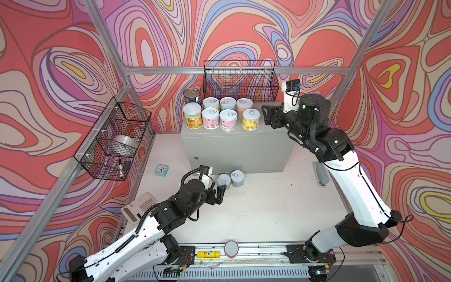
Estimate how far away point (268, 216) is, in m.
0.870
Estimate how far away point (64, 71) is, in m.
0.597
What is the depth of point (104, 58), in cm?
79.3
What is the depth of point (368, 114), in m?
0.819
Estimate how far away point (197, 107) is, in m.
0.725
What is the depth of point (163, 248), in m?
0.626
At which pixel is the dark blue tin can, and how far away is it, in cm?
(191, 94), 75.0 cm
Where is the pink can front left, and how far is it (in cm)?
(210, 115), 73.0 cm
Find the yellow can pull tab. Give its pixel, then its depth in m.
(210, 102), 0.790 m
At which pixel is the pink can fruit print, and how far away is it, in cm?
(228, 116), 73.0 cm
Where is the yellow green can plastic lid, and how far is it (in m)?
(192, 110), 0.706 m
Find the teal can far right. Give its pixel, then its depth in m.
(226, 102), 0.787 m
